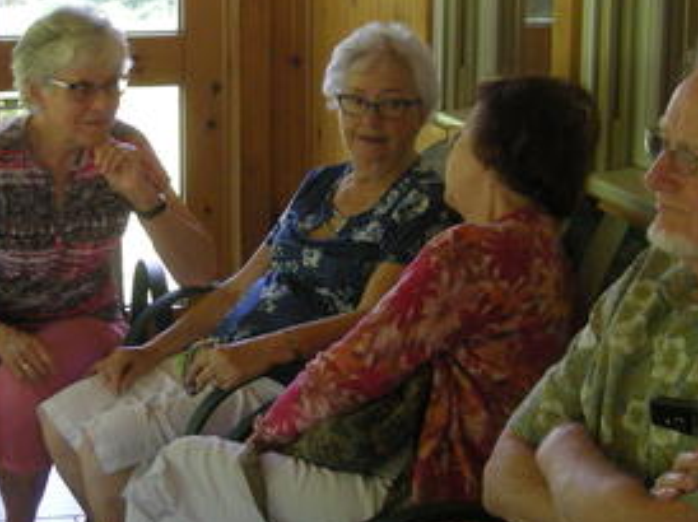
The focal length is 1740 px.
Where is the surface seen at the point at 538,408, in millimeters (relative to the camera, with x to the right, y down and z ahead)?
(237, 185, 2193)

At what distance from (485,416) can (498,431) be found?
3 centimetres

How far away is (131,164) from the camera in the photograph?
3407mm

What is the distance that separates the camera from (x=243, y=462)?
8.67 feet

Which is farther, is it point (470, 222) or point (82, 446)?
point (82, 446)

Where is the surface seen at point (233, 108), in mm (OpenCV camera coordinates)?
(-342, -451, 5107)

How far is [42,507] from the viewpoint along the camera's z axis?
4.05 meters

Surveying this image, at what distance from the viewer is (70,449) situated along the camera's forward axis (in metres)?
3.22

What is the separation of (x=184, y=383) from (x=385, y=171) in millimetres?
532

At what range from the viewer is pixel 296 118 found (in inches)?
200

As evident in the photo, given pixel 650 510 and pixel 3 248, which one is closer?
pixel 650 510

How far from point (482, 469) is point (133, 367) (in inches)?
38.6

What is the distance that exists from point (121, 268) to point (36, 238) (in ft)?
2.17

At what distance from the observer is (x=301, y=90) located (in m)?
5.05

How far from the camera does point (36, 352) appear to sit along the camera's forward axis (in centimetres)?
332

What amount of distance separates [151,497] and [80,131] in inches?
38.0

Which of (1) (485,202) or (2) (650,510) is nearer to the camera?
(2) (650,510)

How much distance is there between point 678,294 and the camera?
2.05 m

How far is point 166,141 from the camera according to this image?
5.15 meters

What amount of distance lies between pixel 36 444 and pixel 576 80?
1250 mm

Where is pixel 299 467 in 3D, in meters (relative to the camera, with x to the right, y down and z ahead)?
(-0.07, 0.31, 2.60)

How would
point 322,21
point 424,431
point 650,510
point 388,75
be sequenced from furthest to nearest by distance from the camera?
point 322,21 > point 388,75 > point 424,431 > point 650,510

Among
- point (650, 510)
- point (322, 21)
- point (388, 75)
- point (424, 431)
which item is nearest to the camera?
point (650, 510)
